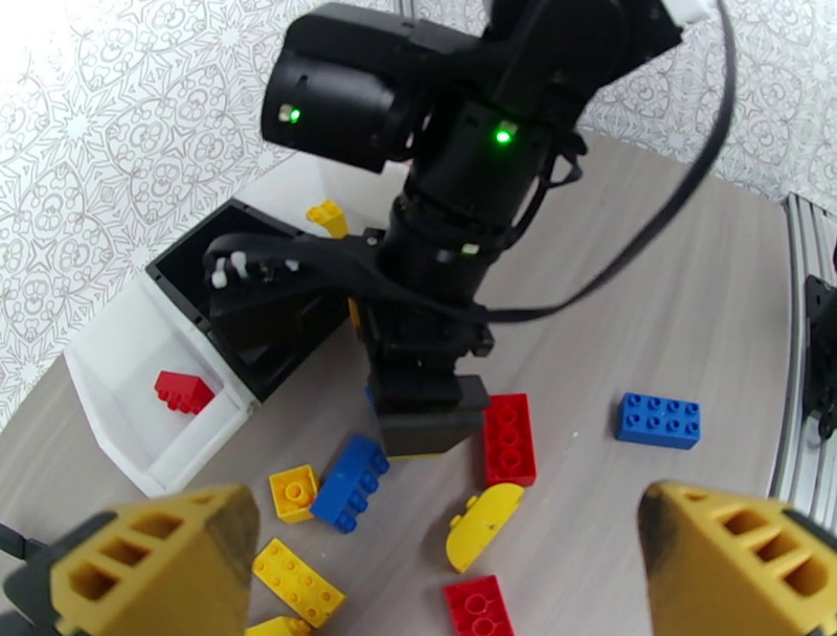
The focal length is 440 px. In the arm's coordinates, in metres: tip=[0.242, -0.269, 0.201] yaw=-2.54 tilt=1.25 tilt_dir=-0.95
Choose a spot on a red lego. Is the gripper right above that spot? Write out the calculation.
Red lego: at (506, 431)
Going straight down, the gripper lands at: (465, 591)
Offset right in the image ≈ 0.031 m
Offset up in the image ≈ 0.105 m
Image right, in the arm's axes = (cos(yaw), sin(yaw)) = (cos(-2.54), sin(-2.54)) = (-0.824, -0.566)
Image up, in the arm's axes = (-sin(yaw), cos(yaw)) = (0.566, -0.824)
Move = offset right · image right + offset up · image up = 0.031 · (-0.824, -0.566) + 0.105 · (0.566, -0.824) = (0.034, -0.104) m
Goal = tip + move = (0.242, -0.269) + (0.034, -0.104) = (0.276, -0.373) m
Length of the move = √(0.034² + (-0.104)²) = 0.109 m
Lined up (within 0.02 m)? 0.109 ≥ 0.02, so no
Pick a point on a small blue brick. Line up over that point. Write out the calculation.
Small blue brick: at (652, 421)
Going straight down, the gripper lands at: (465, 591)
Offset right in the image ≈ 0.138 m
Offset up in the image ≈ 0.103 m
Image right, in the arm's axes = (cos(yaw), sin(yaw)) = (cos(-2.54), sin(-2.54)) = (-0.824, -0.566)
Image up, in the arm's axes = (-sin(yaw), cos(yaw)) = (0.566, -0.824)
Move = offset right · image right + offset up · image up = 0.138 · (-0.824, -0.566) + 0.103 · (0.566, -0.824) = (-0.055, -0.163) m
Goal = tip + move = (0.242, -0.269) + (-0.055, -0.163) = (0.187, -0.432) m
Length of the move = √((-0.055)² + (-0.163)²) = 0.172 m
Lined up before moving (within 0.02 m)? 0.172 ≥ 0.02, so no
